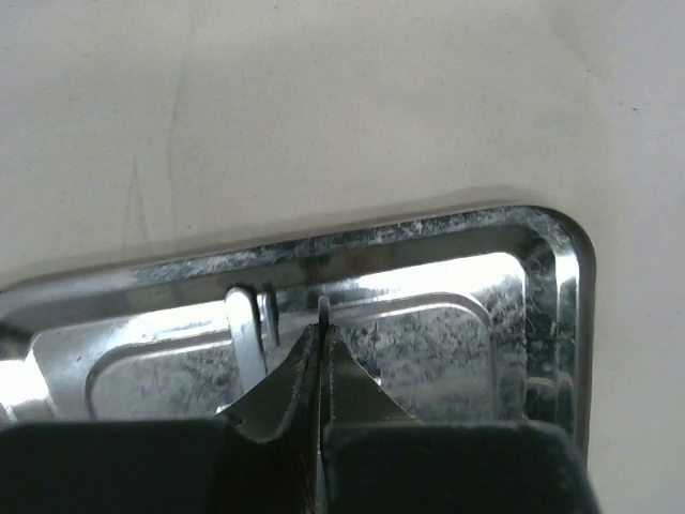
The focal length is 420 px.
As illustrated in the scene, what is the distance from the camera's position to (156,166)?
0.472ft

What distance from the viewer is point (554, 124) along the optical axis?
0.15 m

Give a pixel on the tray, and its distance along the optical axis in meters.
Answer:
(557, 277), 0.166 meters

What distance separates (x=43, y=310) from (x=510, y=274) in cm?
18.0

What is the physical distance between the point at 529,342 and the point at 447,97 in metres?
0.10

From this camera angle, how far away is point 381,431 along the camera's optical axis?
0.03 meters

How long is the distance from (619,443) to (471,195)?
0.483 feet

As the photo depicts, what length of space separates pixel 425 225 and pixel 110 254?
0.12m

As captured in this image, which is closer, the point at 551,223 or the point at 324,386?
the point at 324,386

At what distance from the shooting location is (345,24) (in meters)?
0.14

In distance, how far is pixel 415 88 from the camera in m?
0.14

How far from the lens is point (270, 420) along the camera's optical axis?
0.07m

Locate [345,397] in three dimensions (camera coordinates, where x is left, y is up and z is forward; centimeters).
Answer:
(0.1, -2.7, 8.3)

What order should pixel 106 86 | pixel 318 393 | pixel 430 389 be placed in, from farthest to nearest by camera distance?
pixel 430 389 → pixel 106 86 → pixel 318 393

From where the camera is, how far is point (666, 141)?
0.15m

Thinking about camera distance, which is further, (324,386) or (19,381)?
(19,381)

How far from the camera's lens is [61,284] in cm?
15.2

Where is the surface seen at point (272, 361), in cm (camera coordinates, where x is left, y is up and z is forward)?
(3.1, -4.1, 16.9)
